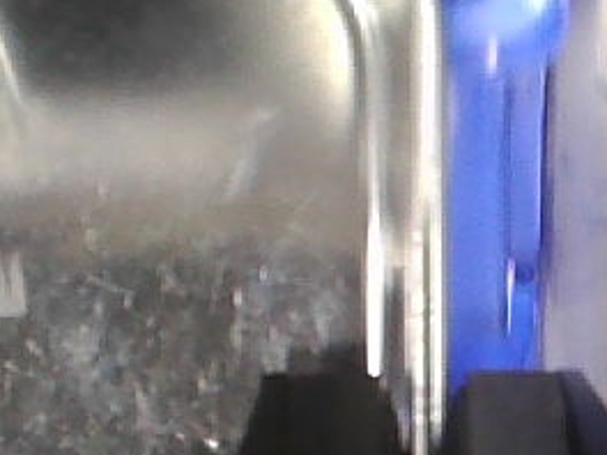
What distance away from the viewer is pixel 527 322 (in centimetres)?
39.7

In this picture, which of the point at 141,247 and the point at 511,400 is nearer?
the point at 511,400

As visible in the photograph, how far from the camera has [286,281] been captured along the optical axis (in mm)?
185

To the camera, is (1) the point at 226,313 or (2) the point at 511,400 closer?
(2) the point at 511,400

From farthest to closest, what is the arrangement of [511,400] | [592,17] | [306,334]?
[592,17] > [306,334] > [511,400]

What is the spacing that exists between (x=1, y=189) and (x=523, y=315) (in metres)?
0.236

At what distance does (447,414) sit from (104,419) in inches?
3.17

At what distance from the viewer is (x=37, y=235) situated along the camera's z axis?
0.643ft

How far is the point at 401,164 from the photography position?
0.180 m

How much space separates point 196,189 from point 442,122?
0.045 metres

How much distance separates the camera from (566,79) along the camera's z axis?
0.457 meters

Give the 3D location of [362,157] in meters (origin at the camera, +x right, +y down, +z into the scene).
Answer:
(0.010, -0.012, 0.189)

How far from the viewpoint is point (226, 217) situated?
19.0cm

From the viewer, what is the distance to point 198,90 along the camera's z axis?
19.3 cm

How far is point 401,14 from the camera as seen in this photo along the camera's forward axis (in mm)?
177

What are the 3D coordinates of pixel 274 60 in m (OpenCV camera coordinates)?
(-0.005, -0.028, 0.187)

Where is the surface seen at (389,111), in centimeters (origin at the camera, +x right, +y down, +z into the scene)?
(1.4, -1.9, 18.3)

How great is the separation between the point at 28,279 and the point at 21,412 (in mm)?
22

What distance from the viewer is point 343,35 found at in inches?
7.31

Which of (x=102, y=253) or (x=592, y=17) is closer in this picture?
(x=102, y=253)

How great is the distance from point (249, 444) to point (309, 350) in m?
0.073

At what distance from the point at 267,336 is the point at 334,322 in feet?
0.035

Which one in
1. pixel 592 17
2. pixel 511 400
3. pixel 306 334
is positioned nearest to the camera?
pixel 511 400
